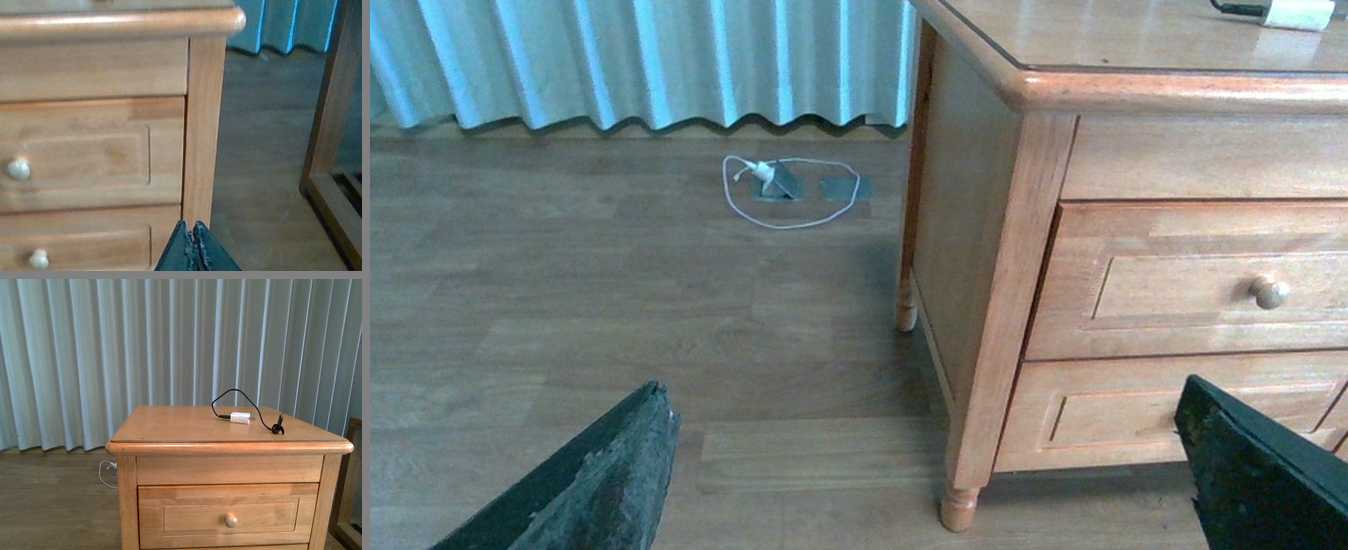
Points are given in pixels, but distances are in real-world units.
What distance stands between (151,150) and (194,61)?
11.3 centimetres

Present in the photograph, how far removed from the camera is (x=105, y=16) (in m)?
0.383

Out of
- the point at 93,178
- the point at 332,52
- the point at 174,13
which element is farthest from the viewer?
the point at 332,52

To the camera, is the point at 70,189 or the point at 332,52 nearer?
the point at 70,189

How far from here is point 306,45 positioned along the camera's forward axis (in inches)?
68.17

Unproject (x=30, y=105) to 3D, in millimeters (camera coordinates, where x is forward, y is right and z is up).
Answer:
(423, -157, 32)

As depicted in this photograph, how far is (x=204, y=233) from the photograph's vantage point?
0.093 metres

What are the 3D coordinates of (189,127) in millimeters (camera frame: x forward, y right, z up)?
(462, 8, 9)

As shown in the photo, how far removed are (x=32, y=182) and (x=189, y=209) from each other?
0.196 meters

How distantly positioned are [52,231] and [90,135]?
0.154 m

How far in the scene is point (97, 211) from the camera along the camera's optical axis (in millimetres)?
509

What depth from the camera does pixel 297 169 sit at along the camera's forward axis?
40.32 inches

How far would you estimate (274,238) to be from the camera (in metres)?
0.827

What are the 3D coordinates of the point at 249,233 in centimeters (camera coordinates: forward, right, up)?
(83.8, 13.4, -19.3)

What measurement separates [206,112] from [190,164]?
7.0cm

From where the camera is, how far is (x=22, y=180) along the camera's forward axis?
1.479 feet

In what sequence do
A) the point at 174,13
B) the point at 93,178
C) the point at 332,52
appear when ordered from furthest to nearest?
1. the point at 332,52
2. the point at 93,178
3. the point at 174,13

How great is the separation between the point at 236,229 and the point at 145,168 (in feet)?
1.376

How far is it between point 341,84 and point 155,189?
18.42 inches

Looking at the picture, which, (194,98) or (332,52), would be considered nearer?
(194,98)

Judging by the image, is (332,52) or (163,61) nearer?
(163,61)

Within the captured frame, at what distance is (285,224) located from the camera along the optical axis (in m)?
0.863

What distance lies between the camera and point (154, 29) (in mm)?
390
